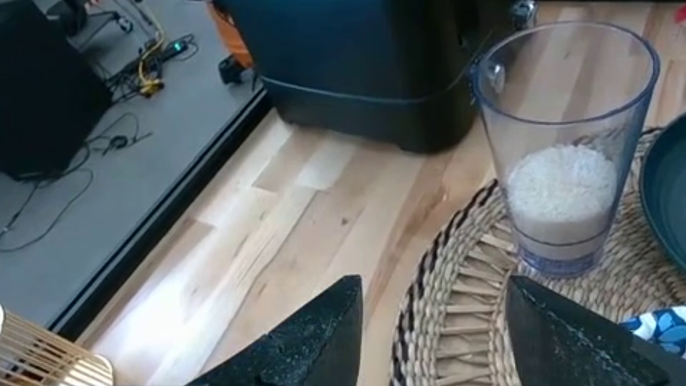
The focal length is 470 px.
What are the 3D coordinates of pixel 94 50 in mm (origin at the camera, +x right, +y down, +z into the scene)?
(-1416, -812, 2855)

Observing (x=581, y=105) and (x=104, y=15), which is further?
(x=104, y=15)

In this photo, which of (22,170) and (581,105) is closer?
(581,105)

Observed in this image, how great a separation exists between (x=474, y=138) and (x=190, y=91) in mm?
2057

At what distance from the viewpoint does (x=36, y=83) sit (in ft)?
6.96

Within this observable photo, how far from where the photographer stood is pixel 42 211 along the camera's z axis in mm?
2008

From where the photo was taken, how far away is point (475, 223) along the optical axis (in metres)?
0.35

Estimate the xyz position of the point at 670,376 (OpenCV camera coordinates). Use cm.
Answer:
(4.3, 2.4, 5.5)

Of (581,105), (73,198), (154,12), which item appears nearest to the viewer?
(581,105)

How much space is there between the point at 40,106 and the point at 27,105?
0.166 ft

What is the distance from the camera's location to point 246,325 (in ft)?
1.21

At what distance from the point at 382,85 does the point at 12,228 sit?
83.85 inches

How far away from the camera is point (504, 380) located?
26.6cm

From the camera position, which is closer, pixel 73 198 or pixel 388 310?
pixel 388 310

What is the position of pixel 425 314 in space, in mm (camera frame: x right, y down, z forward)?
(57, 84, 312)

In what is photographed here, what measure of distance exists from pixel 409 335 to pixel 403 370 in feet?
0.08

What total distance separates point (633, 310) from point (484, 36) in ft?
0.83

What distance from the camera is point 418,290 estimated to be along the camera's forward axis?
326mm

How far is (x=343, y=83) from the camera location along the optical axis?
1.331 ft

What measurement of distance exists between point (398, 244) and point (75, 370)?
26.1 cm

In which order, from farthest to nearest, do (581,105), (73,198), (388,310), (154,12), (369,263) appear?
(154,12), (73,198), (369,263), (388,310), (581,105)

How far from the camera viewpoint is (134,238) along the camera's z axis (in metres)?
0.46

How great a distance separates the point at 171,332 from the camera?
1.275 feet
